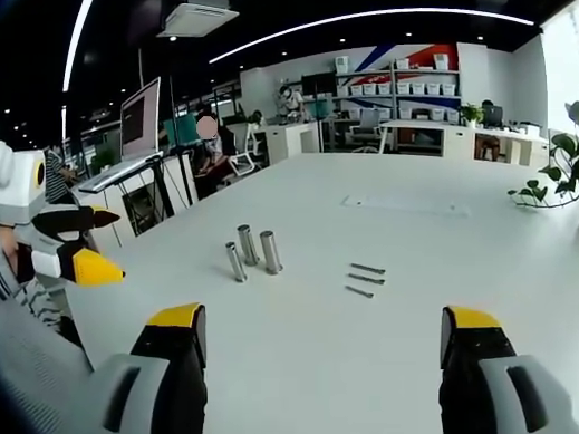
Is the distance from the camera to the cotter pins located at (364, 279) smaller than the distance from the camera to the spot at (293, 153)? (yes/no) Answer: yes
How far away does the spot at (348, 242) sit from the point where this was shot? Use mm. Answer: roughly 394 millimetres
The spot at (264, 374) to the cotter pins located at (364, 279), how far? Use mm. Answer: roughly 182 millimetres
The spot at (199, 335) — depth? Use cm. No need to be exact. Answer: roughly 12 centimetres
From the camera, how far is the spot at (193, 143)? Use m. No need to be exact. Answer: roughly 1.73 metres
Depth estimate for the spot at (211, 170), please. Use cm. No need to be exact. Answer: roughly 234 centimetres
